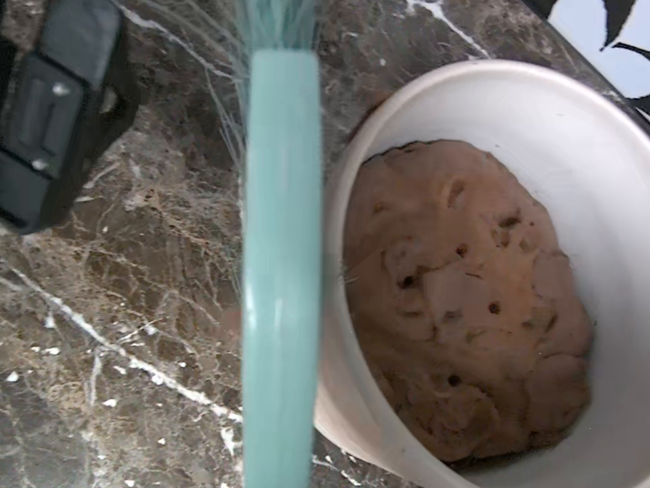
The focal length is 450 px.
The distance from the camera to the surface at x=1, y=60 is 0.11 m.
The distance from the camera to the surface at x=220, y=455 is 0.31 m.
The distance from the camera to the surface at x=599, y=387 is 0.27 m.
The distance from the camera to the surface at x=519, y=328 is 0.28 m.
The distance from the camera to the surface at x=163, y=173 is 0.36 m.
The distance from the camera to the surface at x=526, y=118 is 0.27 m.
